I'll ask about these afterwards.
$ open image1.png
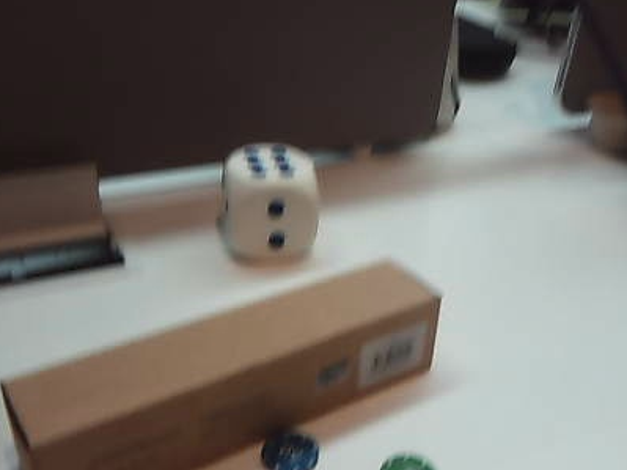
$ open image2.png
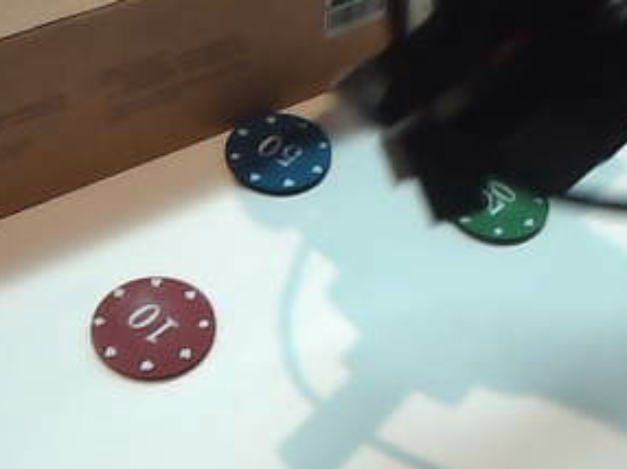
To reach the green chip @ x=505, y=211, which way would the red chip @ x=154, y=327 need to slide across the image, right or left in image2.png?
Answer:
Right
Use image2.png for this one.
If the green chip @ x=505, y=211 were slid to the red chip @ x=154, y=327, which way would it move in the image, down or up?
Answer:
Down
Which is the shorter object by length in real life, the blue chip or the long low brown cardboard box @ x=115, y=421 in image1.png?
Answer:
The blue chip
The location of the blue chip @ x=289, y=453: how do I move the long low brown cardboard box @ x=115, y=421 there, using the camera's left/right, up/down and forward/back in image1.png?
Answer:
9.2 centimeters right / 3.4 centimeters down / 7.1 centimeters forward
